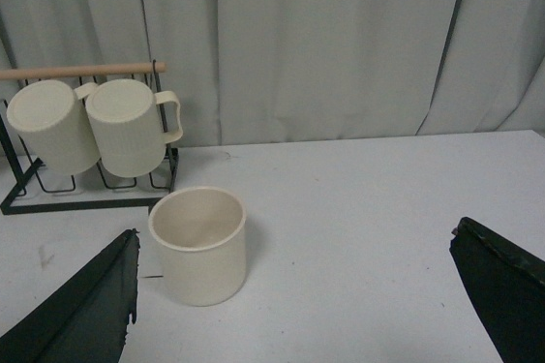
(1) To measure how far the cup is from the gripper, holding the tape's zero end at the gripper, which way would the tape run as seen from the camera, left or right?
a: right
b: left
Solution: b: left
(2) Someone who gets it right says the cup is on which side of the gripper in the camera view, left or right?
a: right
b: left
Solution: b: left
